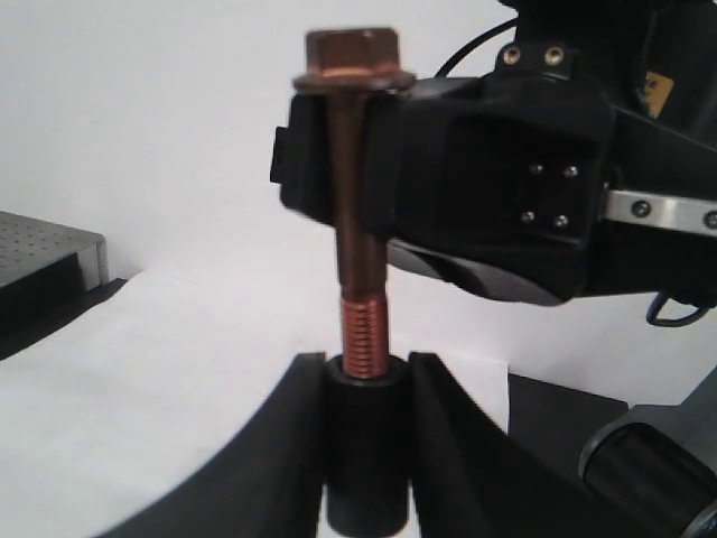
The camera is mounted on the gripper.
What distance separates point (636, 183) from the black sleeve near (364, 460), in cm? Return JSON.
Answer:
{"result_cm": 9.1}
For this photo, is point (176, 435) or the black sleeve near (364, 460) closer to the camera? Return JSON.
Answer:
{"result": "black sleeve near (364, 460)"}
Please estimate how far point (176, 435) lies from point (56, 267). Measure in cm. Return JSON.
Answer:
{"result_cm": 35.7}
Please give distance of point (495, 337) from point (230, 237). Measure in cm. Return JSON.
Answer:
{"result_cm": 40.1}
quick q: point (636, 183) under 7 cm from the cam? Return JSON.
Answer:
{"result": false}
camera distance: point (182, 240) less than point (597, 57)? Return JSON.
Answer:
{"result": false}
